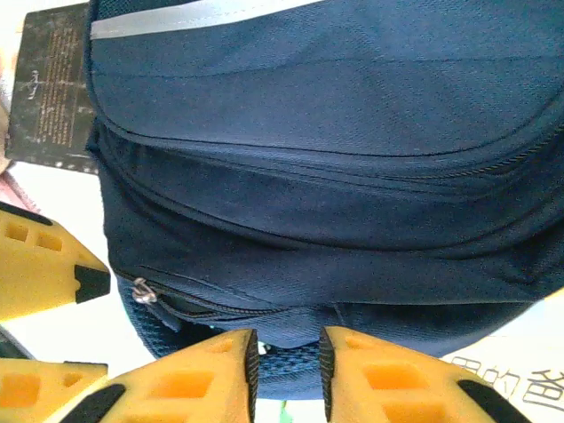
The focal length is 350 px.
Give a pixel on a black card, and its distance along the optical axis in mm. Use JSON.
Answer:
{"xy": [55, 86], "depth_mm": 309}

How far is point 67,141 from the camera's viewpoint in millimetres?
298

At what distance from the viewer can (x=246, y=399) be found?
0.257ft

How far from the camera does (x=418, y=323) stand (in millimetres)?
117

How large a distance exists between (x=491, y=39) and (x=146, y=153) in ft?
0.517

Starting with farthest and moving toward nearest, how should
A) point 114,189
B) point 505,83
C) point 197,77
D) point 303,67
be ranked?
point 114,189
point 197,77
point 303,67
point 505,83

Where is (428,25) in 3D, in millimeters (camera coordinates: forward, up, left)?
(110, 60, -47)

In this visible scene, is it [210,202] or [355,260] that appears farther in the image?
[210,202]

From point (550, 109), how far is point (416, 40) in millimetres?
45

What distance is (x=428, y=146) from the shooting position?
0.109 meters

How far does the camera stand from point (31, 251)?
14.0cm

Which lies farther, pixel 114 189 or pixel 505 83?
pixel 114 189

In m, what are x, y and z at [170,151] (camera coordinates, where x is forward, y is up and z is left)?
(0.176, 0.030, 0.057)

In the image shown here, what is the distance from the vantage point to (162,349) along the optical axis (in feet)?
0.531

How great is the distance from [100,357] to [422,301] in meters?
0.295

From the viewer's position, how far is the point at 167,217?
0.554 feet

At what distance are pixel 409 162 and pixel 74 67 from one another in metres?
0.309

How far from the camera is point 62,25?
30.8cm
